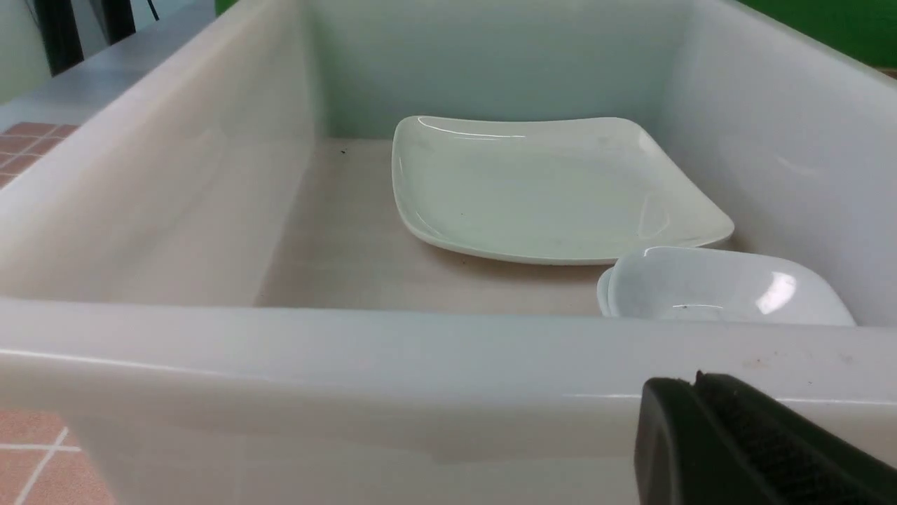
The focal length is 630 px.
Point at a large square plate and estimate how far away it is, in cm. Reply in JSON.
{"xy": [546, 189], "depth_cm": 52.9}
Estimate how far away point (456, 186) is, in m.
0.524
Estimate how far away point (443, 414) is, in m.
0.137
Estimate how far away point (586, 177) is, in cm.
55.1
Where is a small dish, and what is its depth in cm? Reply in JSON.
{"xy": [722, 288], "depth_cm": 38.6}
